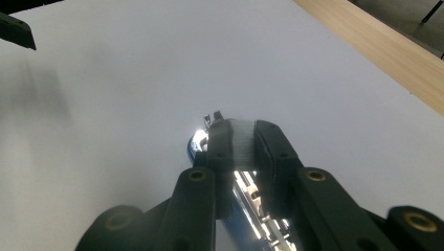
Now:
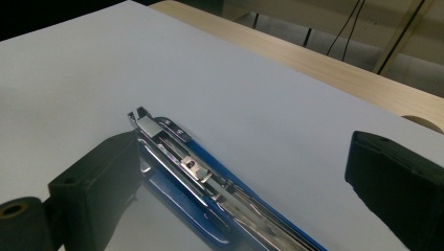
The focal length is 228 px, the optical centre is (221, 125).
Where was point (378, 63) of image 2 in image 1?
out of view
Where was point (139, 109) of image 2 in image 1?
[216, 113]
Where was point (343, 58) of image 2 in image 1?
out of view
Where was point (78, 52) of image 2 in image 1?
[168, 14]
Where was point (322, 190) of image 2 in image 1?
out of view
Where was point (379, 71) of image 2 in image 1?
out of view
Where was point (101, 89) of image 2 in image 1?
[183, 65]
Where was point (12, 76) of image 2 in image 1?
[110, 32]
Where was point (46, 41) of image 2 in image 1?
out of view
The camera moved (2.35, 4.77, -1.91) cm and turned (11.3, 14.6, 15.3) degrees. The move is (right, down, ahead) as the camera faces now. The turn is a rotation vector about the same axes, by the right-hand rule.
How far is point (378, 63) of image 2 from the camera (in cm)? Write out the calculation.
Same point in image 1: out of view, so can't triangulate
Estimated depth ~ 120.5 cm
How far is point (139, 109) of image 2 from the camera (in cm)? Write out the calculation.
Same point in image 1: (216, 113)
Lens distortion: small
With the camera's turn undone = (216, 113) rotated by (-11.3, -14.6, -15.3) degrees = (159, 168)
Parallax in y = 168 - 109 = 59 px
Pixels from centre = 168 - 125 = 43 px
Depth = (focal length * move down - pixels from centre * move ahead) / parallax = (228 * 4.77 - 43 * (-1.91)) / 59 = (1087.56 - (-82.13)) / 59 = 1169.69 / 59 = 19.8 cm
